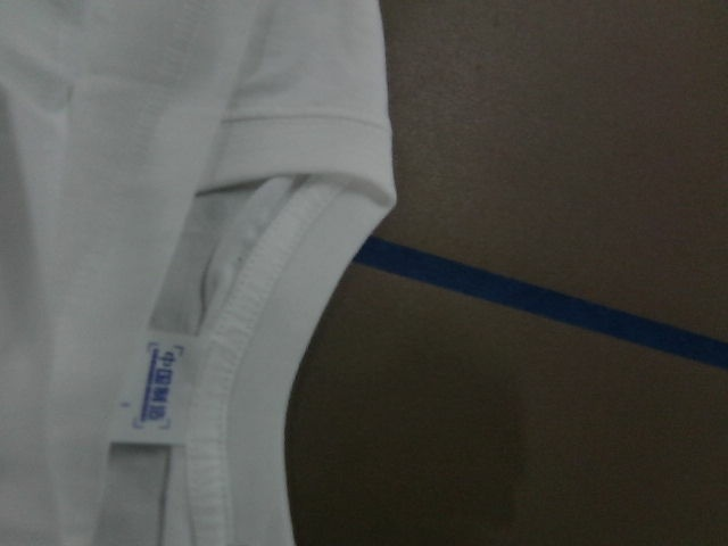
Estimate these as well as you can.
Is the gap between the camera and pixel (129,299) smaller than 7.3 in? Answer: yes
Does the camera see pixel (14,80) from a shorter distance than pixel (560,193)? Answer: yes
Which lies at the greater depth: pixel (14,198) or pixel (615,377)? Answer: pixel (615,377)
What's the spatial distance between pixel (14,80) and pixel (14,198)? In inches, please. Just the number. Answer: 1.4
Depth to pixel (117,266), please. In inches, please. Just the number. Answer: 5.7
What's the camera depth reading for pixel (280,430)? In inches, please. Just the number. Answer: 6.1
